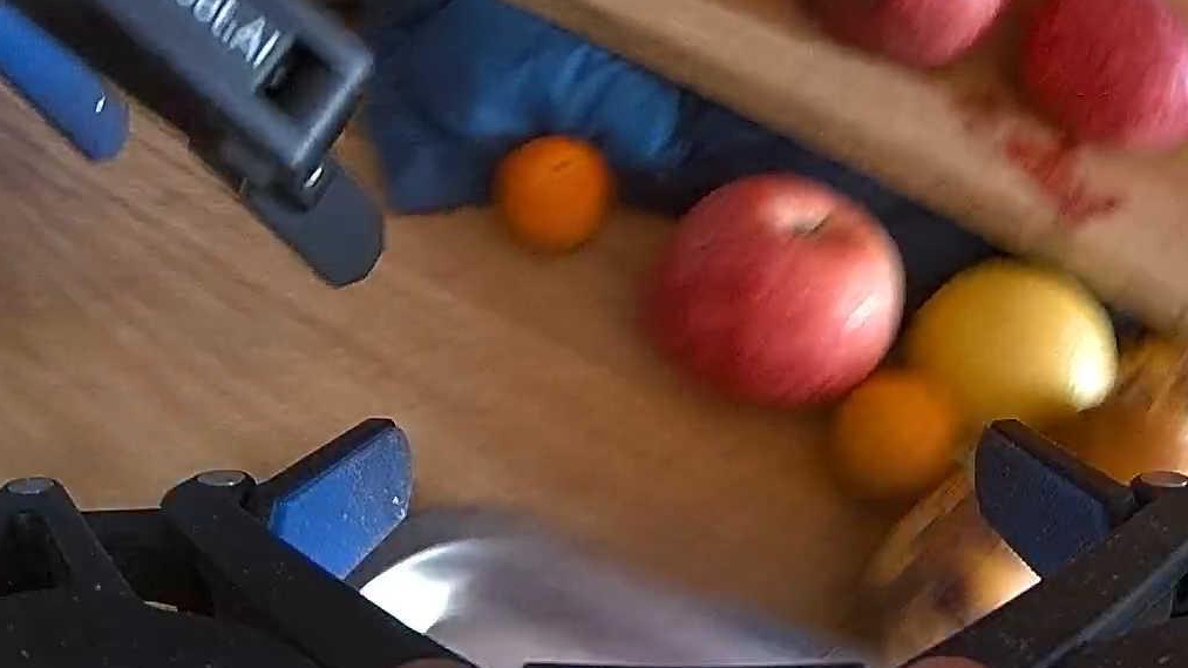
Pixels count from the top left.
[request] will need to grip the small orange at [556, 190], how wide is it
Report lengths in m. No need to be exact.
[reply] 0.04m.
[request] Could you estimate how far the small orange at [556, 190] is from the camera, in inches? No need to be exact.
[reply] 10in.
